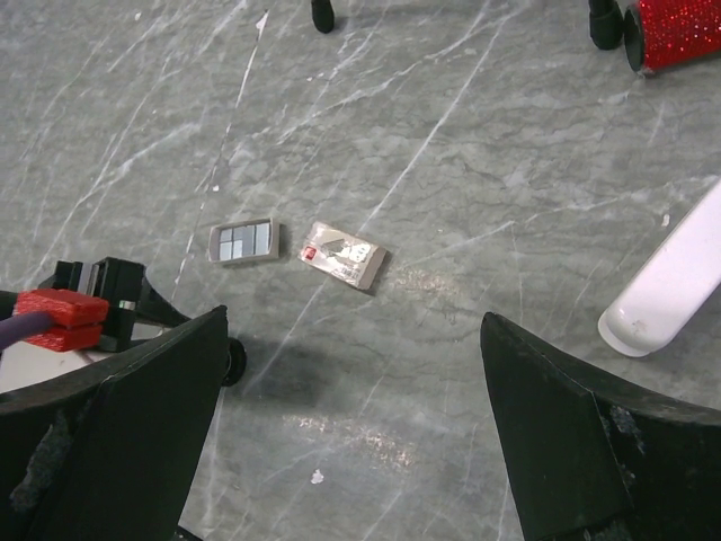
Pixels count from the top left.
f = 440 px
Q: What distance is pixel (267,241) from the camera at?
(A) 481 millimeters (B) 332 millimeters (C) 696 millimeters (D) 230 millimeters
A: B
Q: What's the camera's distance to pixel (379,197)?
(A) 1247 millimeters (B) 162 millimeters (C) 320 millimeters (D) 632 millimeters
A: C
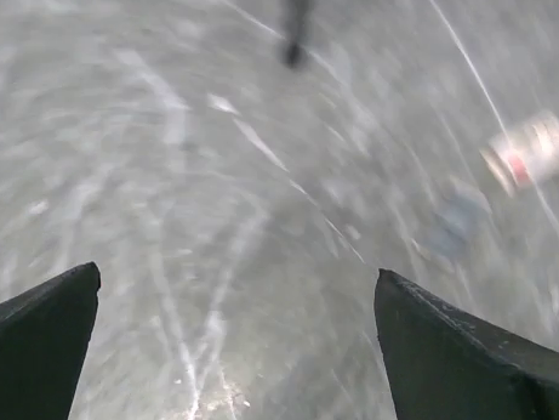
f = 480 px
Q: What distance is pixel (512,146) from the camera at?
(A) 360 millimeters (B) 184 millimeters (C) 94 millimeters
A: A
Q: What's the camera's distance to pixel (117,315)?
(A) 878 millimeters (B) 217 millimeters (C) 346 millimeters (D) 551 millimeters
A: C
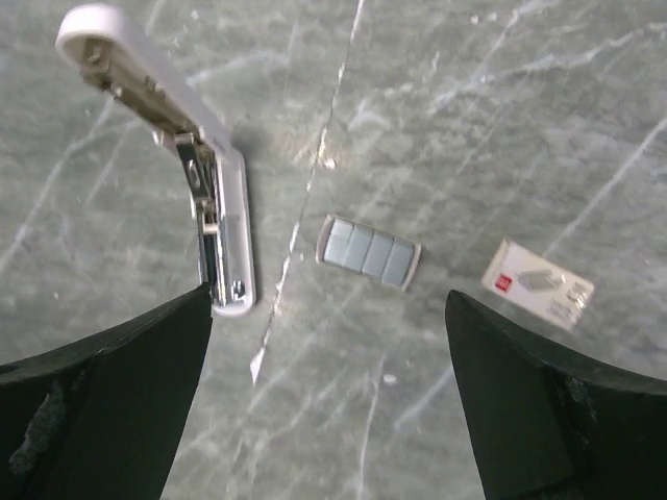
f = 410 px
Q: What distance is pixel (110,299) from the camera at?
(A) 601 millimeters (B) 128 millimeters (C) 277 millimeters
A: C
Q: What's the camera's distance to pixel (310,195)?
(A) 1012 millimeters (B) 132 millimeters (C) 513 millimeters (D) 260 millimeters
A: D
